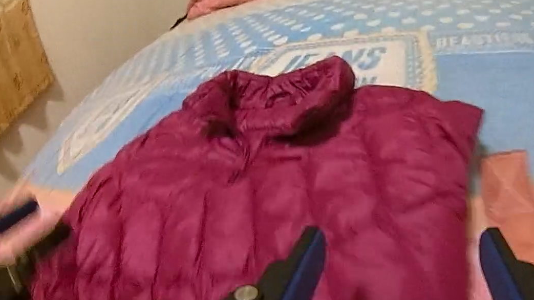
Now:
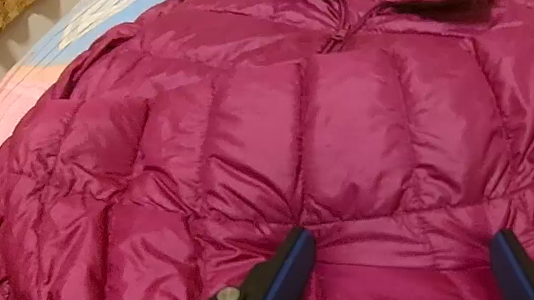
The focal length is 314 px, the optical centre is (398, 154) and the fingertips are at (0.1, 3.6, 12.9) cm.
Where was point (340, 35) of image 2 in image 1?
[240, 168]
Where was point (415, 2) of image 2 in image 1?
[281, 135]
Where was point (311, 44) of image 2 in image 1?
[221, 179]
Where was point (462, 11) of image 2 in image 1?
[323, 127]
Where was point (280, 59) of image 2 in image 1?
[201, 196]
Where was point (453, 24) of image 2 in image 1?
[312, 144]
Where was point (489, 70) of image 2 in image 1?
[312, 183]
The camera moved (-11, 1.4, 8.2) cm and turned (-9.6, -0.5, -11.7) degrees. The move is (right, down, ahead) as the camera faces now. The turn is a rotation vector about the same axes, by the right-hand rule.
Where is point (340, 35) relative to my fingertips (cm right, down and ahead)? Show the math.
Match in image 1: (240, 168)
Lens distortion: too large to triangulate
Depth ~ 19.8 cm
Right of the camera ~ -4.0 cm
Down from the camera ~ -8.0 cm
Offset = (right, down, depth) - fingertips = (-4.0, -8.0, 19.8) - (0.1, 3.6, 12.9) = (-4.1, -11.6, 6.9) cm
Between the fingers? no
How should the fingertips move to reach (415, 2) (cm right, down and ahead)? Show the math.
Match in image 1: (281, 135)
Lens distortion: too large to triangulate
Depth ~ 20.0 cm
Right of the camera ~ 1.1 cm
Down from the camera ~ -10.5 cm
Offset = (right, down, depth) - fingertips = (1.1, -10.5, 20.0) - (0.1, 3.6, 12.9) = (1.0, -14.1, 7.1) cm
Between the fingers? no
